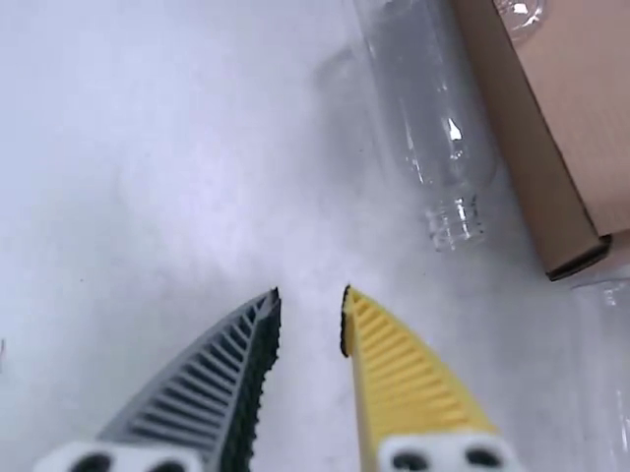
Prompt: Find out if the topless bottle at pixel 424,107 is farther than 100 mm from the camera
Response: Yes

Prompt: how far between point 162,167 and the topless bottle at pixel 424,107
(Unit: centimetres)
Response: Roughly 13.2 cm

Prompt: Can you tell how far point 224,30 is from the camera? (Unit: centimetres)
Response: Roughly 24.5 cm

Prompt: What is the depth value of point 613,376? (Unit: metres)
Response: Roughly 0.158 m

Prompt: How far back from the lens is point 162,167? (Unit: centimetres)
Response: Roughly 22.6 cm

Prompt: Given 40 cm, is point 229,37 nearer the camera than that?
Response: Yes

